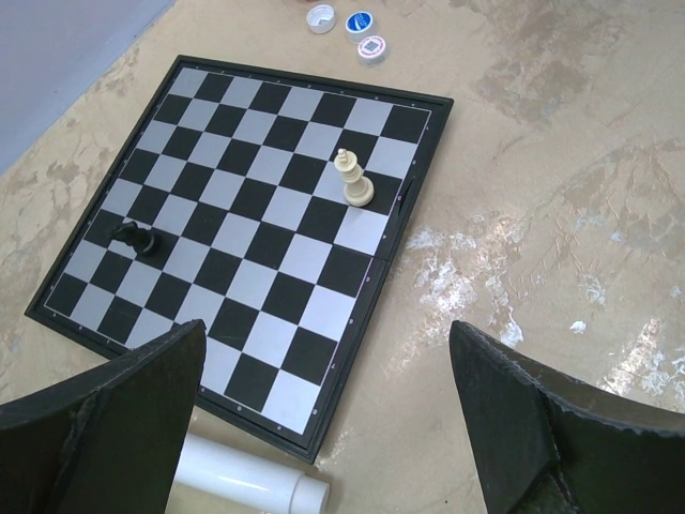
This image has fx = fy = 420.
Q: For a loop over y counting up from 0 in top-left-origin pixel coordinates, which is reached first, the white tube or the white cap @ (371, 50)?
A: The white cap
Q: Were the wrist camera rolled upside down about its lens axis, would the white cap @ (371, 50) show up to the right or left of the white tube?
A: Left
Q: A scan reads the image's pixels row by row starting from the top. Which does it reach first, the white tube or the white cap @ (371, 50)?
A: The white cap
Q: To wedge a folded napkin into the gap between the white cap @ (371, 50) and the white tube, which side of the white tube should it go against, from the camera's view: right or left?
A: Right
